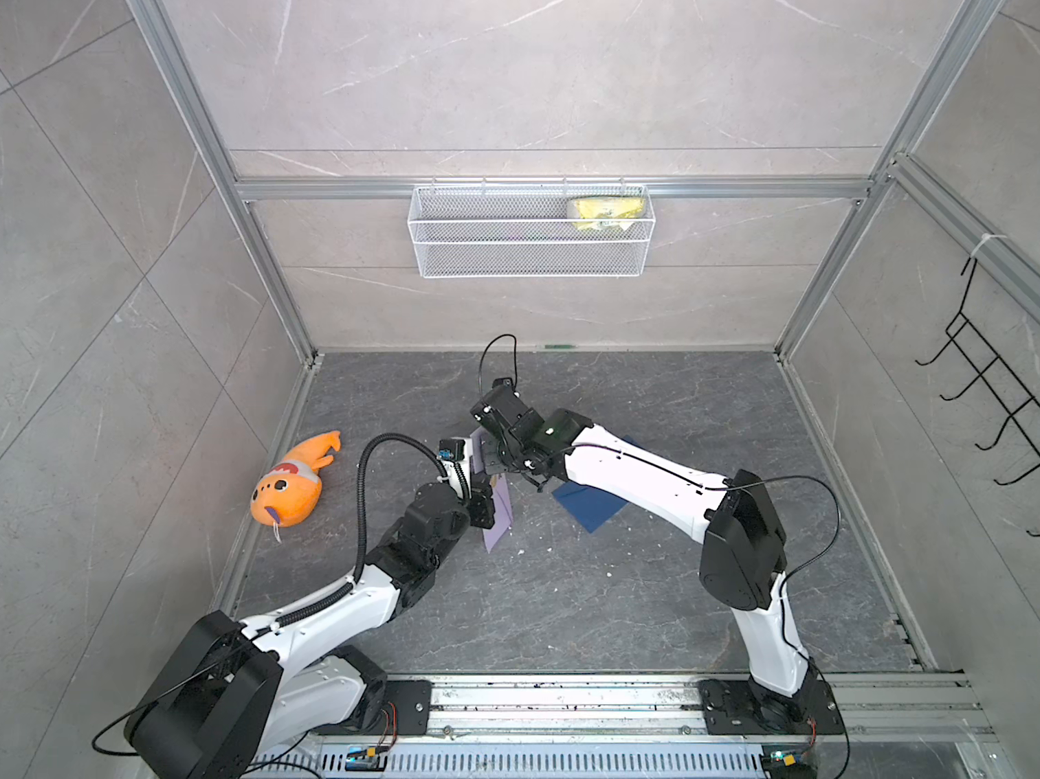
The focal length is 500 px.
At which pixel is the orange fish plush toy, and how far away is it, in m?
(286, 494), 0.883 m
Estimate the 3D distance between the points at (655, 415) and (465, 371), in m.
0.45
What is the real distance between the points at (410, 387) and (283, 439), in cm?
30.6
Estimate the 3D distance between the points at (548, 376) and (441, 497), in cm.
58.5
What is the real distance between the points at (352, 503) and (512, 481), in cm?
31.5
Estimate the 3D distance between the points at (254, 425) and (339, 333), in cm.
30.9
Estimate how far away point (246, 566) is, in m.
0.92
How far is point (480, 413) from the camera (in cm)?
67.4
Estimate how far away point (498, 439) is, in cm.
68.6
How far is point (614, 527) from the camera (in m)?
0.94
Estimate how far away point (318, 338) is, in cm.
124.4
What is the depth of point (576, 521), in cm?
94.7
